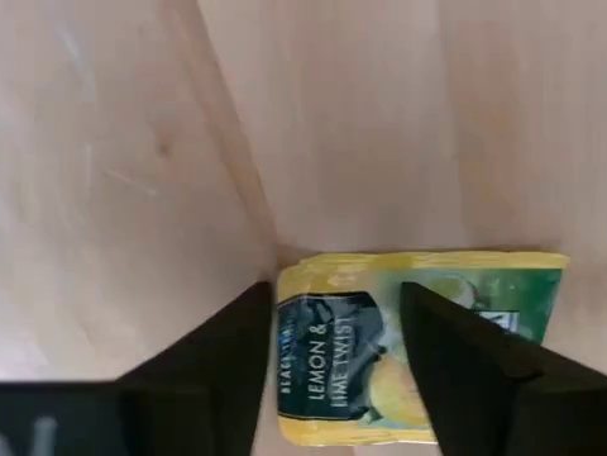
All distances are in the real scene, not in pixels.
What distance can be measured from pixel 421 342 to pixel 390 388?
0.77 inches

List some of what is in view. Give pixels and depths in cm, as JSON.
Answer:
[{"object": "yellow-green sachet", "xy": [500, 290], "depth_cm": 10.2}]

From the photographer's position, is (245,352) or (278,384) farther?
(278,384)

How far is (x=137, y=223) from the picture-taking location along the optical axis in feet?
0.304

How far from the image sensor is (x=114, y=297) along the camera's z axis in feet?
0.326

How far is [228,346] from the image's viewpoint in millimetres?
69

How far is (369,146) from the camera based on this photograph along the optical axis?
0.091 metres

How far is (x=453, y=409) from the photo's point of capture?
78 millimetres

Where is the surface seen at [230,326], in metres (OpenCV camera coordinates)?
(-0.014, 0.018, 0.077)

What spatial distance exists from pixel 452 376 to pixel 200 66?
7.8 cm

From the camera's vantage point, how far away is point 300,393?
0.102 meters

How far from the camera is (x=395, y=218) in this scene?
9.9 centimetres

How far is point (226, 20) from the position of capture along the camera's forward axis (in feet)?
0.260

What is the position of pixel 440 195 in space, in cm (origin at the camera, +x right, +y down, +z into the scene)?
(3.3, -0.8, 9.8)

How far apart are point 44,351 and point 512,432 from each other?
10.7 cm

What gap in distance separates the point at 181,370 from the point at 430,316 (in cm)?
5.2
